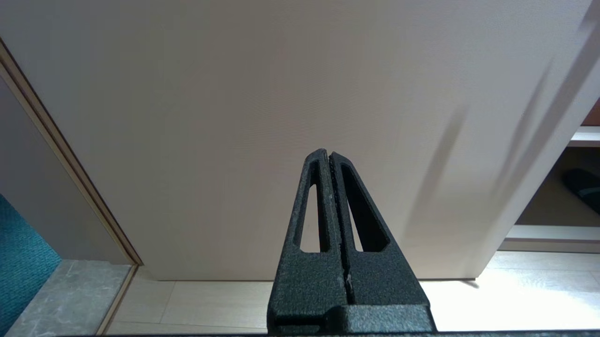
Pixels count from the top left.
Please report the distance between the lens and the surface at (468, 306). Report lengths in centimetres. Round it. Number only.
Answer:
83
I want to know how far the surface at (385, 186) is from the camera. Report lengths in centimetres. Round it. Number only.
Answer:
64
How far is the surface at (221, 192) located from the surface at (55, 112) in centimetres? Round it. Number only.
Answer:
33
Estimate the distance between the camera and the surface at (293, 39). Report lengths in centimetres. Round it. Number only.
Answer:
45
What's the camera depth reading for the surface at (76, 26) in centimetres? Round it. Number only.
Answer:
44
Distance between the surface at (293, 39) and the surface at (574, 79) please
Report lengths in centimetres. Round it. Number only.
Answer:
45
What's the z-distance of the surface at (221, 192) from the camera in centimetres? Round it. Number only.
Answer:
66
